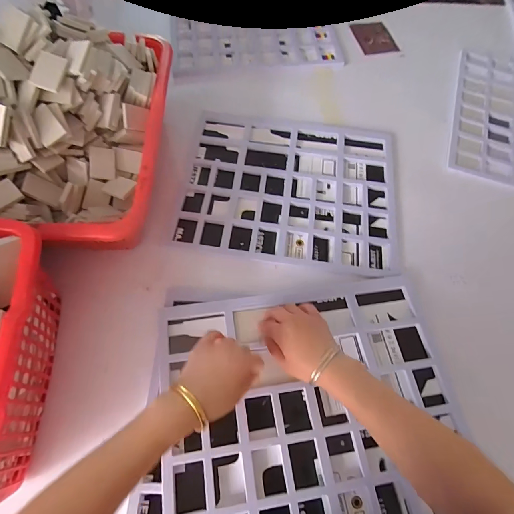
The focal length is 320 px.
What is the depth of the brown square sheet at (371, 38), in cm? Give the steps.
Opposite edges: (349, 25), (400, 51)
Physical size ≈ 15.1 cm
Size in pixels = √((400 − 349)² + (51 − 25)²) = 57 px
Depth = focal length × physical size / size in pixels = 320 × 15.1 / 57 = 84.8 cm
